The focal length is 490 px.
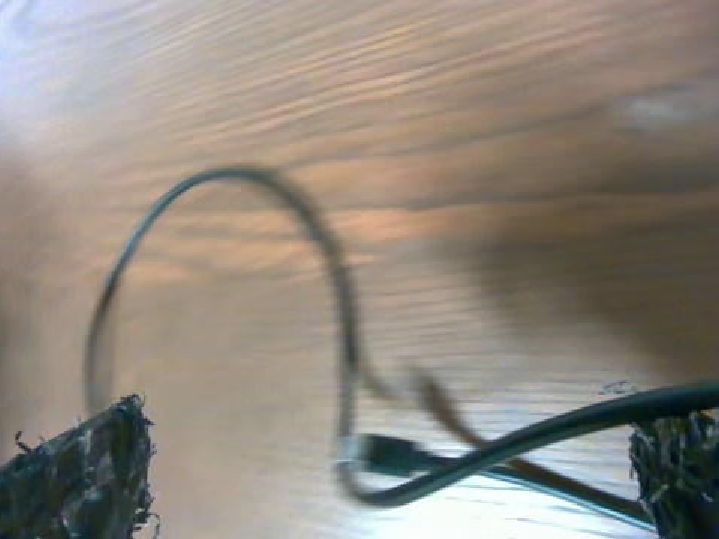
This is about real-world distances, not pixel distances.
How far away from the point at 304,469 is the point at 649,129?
0.620ft

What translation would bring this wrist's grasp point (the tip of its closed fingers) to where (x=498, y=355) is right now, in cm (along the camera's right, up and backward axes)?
(4.7, 0.3, -8.2)

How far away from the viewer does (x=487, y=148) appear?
194mm

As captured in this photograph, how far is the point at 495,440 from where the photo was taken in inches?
6.76

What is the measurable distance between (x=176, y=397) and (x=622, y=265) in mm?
218

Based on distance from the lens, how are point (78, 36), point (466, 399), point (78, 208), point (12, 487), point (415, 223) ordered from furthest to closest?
point (78, 36)
point (78, 208)
point (415, 223)
point (466, 399)
point (12, 487)

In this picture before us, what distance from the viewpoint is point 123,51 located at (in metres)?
0.342

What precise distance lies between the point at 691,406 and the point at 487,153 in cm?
11.4

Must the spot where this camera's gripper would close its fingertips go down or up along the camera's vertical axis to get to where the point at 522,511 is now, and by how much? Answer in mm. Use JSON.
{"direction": "down", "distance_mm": 48}

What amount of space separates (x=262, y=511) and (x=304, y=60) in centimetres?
21.9

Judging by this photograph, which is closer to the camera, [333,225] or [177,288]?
[333,225]

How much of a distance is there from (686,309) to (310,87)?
19.3cm

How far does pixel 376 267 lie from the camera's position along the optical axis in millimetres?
210

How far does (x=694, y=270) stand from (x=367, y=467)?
0.453ft

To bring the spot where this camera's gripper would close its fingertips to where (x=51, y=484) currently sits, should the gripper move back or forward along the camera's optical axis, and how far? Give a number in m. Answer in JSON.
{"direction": "back", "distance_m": 0.022}

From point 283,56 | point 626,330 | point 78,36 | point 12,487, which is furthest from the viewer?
point 78,36

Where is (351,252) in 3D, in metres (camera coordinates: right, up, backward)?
(-0.003, 0.008, -0.217)

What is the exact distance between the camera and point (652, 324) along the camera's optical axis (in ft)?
0.504

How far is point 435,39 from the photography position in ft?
0.708

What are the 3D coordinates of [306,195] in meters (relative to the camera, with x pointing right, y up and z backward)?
(-0.025, 0.036, -0.236)

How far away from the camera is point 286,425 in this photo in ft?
0.714

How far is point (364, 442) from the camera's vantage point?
0.648 feet

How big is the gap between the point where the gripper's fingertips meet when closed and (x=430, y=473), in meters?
0.099

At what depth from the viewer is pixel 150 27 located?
33.1cm

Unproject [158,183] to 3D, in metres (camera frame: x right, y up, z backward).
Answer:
(-0.120, 0.052, -0.295)

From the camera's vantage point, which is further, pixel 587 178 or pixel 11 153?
pixel 11 153

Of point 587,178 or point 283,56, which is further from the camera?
point 283,56
